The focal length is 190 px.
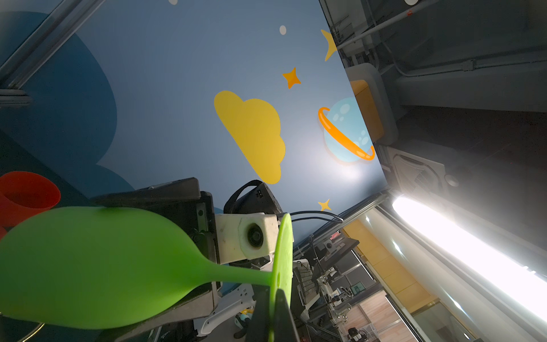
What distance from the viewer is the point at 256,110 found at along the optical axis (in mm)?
647

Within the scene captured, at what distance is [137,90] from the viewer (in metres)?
0.58

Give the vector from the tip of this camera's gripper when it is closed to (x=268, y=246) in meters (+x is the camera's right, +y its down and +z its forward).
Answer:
(0.000, -0.004, 0.075)

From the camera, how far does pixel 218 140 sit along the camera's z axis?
668 millimetres

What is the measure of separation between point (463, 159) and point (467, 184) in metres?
0.24

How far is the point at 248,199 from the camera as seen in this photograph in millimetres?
274

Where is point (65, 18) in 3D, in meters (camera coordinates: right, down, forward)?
(-0.501, -0.397, 0.476)

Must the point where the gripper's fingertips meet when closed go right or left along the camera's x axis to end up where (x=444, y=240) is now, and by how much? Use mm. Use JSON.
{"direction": "right", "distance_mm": 526}

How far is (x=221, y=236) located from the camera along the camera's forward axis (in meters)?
0.20

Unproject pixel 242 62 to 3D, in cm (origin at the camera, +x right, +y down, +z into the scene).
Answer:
(-8.2, -36.5, 58.6)

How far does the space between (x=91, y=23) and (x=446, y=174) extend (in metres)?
2.68

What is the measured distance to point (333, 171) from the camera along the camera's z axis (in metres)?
0.78

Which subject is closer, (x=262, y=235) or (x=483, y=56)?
(x=262, y=235)

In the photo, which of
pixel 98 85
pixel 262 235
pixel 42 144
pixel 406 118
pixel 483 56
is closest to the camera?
pixel 262 235

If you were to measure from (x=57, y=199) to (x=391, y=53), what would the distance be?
3.09 meters

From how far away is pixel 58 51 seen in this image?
1.698ft

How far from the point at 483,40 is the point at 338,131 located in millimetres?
2357

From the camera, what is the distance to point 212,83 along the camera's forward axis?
1.959 feet

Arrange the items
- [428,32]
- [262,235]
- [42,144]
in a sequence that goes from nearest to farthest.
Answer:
[262,235] < [42,144] < [428,32]

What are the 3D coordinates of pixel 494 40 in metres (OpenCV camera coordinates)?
(2.035, -1.277, 1.752)

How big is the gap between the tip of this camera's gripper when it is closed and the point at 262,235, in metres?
0.08

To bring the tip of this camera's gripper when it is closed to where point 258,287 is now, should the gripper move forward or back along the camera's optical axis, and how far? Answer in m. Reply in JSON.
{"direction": "forward", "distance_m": 0.421}

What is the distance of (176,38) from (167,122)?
0.22 meters

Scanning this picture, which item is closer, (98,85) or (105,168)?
(98,85)

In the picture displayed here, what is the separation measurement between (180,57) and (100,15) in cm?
19.8

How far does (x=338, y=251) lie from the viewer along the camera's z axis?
0.81m

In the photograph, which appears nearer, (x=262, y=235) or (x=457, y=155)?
(x=262, y=235)
